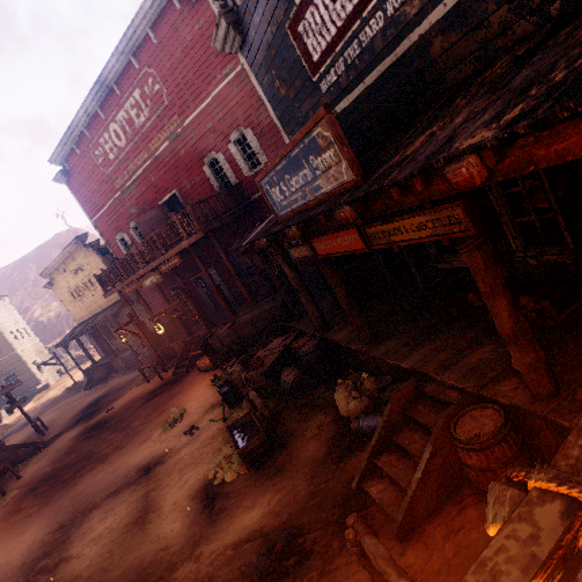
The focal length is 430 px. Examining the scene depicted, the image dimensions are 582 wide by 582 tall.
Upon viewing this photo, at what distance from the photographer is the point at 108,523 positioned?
9745mm

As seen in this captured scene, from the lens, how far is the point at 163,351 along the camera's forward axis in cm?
2374

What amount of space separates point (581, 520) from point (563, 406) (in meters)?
3.70

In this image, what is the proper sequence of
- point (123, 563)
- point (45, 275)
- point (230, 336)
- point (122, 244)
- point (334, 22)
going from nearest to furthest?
point (334, 22) < point (123, 563) < point (230, 336) < point (122, 244) < point (45, 275)

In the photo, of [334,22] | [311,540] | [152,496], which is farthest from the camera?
[152,496]

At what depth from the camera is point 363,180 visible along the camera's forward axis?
15.2ft

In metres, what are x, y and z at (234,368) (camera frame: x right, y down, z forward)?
(-1.50, 2.12, 11.77)

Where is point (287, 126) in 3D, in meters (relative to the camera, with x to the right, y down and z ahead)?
(-0.06, -3.87, 10.35)

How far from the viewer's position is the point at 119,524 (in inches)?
372

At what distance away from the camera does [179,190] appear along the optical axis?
68.4 ft

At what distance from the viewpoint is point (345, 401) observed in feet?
26.3

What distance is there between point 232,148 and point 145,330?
1139 cm

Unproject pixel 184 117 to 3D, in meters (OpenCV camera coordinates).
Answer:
(-4.37, -7.19, 18.43)

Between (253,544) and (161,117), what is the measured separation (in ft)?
58.3

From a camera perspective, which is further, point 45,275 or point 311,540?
point 45,275

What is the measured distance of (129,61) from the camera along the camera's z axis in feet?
61.6

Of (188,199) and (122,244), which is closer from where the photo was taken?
(188,199)

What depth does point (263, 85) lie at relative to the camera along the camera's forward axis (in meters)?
10.3

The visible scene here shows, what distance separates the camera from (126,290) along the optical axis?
71.2 ft

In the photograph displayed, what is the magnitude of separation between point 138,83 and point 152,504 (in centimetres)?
1689

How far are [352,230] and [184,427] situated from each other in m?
9.51

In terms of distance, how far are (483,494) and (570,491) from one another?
14.2 feet

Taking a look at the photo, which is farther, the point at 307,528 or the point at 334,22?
the point at 334,22
